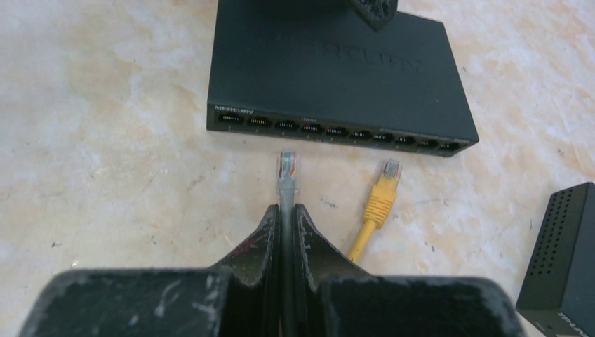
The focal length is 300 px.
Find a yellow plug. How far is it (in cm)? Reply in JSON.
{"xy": [383, 194], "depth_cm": 16.3}
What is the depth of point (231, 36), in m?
0.158
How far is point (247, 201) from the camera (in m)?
0.152
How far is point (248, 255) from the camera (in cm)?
8.5
